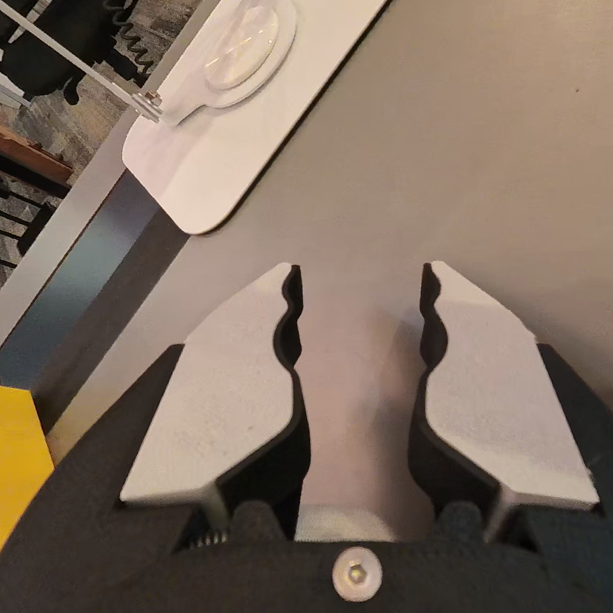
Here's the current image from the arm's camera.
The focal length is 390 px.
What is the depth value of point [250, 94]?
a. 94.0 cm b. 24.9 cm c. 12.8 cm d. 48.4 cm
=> b. 24.9 cm
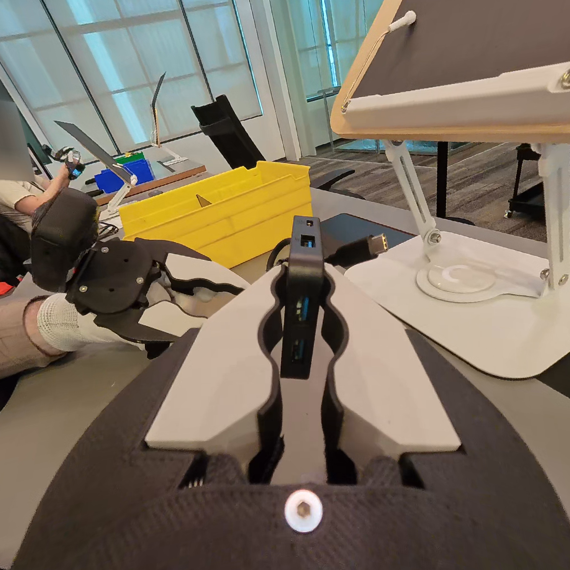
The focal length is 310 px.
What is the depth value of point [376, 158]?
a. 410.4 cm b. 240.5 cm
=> a. 410.4 cm
